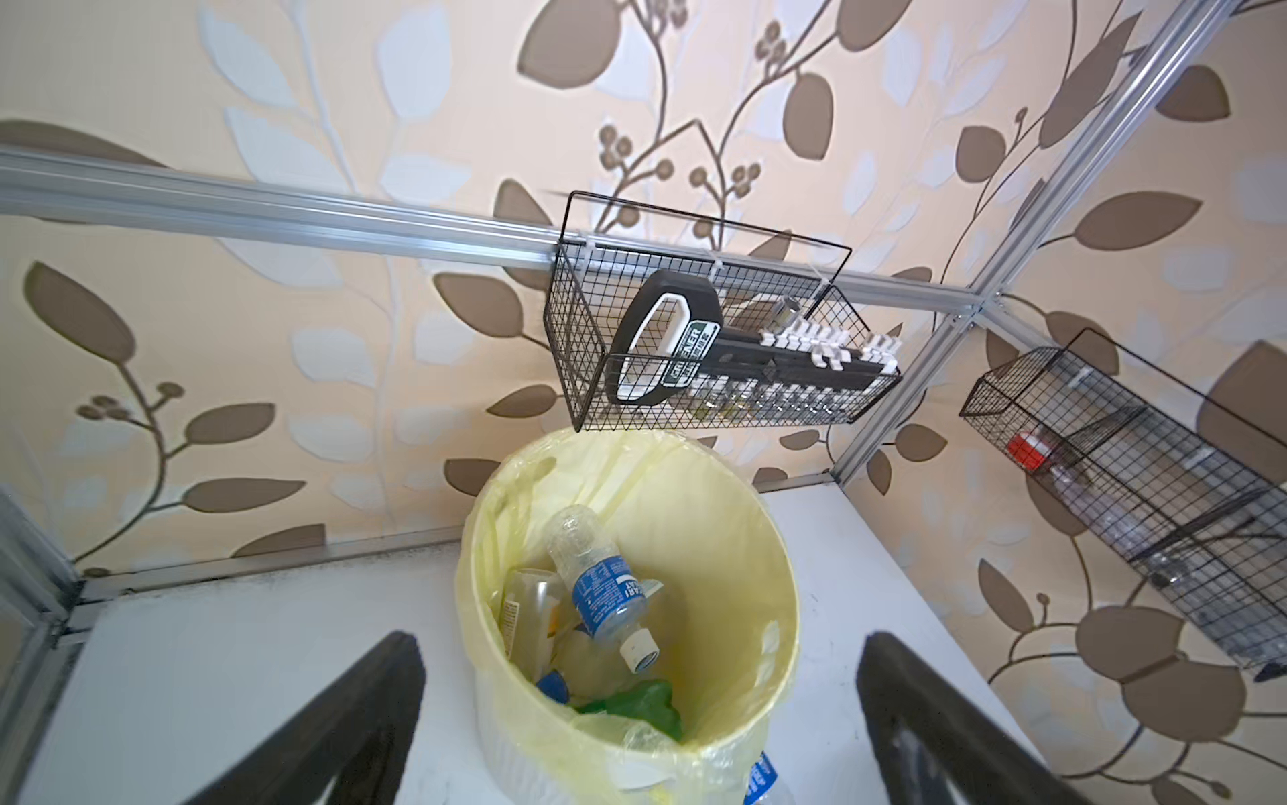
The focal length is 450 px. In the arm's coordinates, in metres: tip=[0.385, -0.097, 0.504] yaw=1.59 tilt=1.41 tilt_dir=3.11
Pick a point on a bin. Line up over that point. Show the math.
Bin: at (767, 557)
Spot straight below the gripper: below the image
Gap right in the image ≈ 0.178 m
Gap up in the image ≈ 0.199 m
Image right, in the arm's axes = (cos(yaw), sin(yaw)) = (cos(1.59), sin(1.59)) = (-0.019, 1.000)
Image up, in the arm's axes = (-sin(yaw), cos(yaw)) = (-1.000, -0.019)
Move = gap right · image right + gap up · image up = 0.178 · (-0.019, 1.000) + 0.199 · (-1.000, -0.019) = (-0.202, 0.174) m
New position = tip + move = (0.385, -0.097) + (-0.202, 0.174) = (0.183, 0.077) m
Length of the move = √((-0.202)² + 0.174²) = 0.267 m
Already lined up (within 0.02 m)? 0.267 ≥ 0.02, so no
